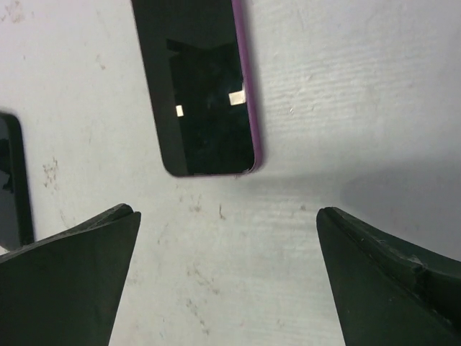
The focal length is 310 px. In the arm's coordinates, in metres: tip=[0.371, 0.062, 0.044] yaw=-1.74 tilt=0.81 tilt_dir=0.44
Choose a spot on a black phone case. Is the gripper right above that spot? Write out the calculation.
Black phone case: pixel (13, 237)
Spot straight below the gripper: (262, 189)
Gap right in the image ~ -0.281 m
Gap up in the image ~ -0.093 m
Image right, in the arm's axes = (cos(yaw), sin(yaw)) = (cos(-1.74), sin(-1.74)) = (-0.168, -0.986)
Image up, in the arm's axes = (-sin(yaw), cos(yaw)) = (0.986, -0.168)
Move = gap right * image right + gap up * image up = -0.281 * (-0.168, -0.986) + (-0.093) * (0.986, -0.168) = (-0.044, 0.293) m
Target = tip + move = (0.371, 0.062) + (-0.044, 0.293) = (0.327, 0.355) m
Length of the move = sqrt((-0.044)**2 + 0.293**2) = 0.296 m
Lined up (within 0.02 m)? 0.296 >= 0.02, so no
